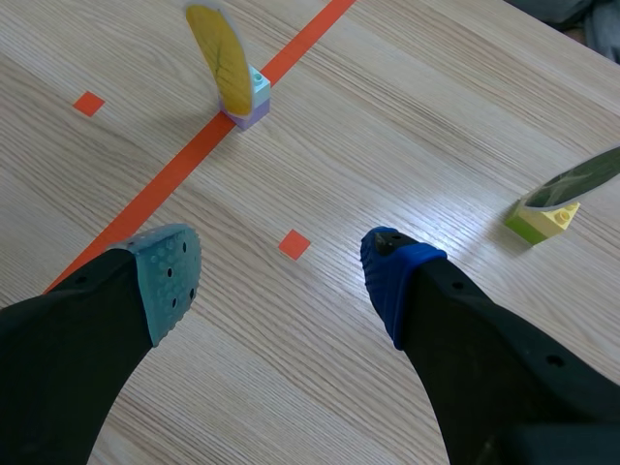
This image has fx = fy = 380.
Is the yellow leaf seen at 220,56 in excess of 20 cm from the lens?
Yep.
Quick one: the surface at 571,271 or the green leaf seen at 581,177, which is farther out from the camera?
The farther one is the surface at 571,271.
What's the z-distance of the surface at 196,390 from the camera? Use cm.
That's 26.6 cm.
